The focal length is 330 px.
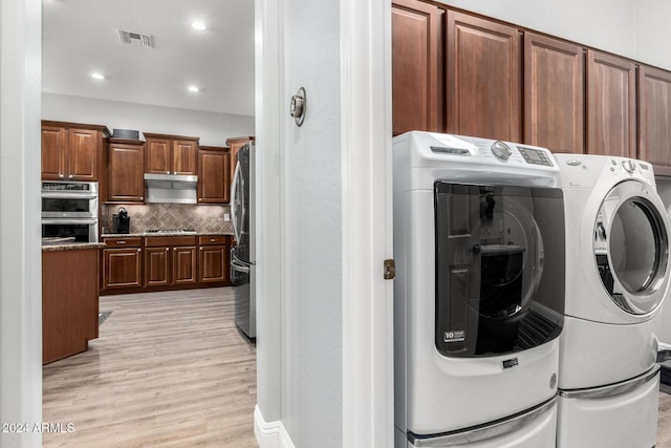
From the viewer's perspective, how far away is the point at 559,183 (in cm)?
144

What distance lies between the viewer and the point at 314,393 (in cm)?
125

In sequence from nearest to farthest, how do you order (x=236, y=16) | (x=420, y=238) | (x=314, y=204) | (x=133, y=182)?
(x=420, y=238)
(x=314, y=204)
(x=236, y=16)
(x=133, y=182)

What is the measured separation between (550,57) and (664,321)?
8.09 feet

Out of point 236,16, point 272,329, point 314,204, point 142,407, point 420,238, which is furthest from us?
point 236,16

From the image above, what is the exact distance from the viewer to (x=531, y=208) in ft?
4.18

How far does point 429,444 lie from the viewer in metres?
1.06

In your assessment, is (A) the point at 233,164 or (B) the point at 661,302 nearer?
(B) the point at 661,302

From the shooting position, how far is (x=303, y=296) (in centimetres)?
138

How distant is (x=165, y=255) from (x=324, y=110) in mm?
5245

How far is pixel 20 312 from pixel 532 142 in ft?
8.50

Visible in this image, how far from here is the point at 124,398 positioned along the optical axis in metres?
2.16

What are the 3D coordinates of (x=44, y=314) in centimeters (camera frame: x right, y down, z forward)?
(-224, 69, 256)

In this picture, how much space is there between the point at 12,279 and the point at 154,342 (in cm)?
221

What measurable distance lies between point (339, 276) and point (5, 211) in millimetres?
1231

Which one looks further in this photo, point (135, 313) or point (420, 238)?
point (135, 313)

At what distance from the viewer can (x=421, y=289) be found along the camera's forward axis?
1043mm

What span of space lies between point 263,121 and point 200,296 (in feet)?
14.1

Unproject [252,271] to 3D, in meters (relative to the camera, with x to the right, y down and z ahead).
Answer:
(-0.74, 0.42, 2.96)

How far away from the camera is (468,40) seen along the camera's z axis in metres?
1.83

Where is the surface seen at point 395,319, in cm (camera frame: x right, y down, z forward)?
(20, 32, 113)

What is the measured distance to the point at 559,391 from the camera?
140cm

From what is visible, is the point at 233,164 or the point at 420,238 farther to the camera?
the point at 233,164
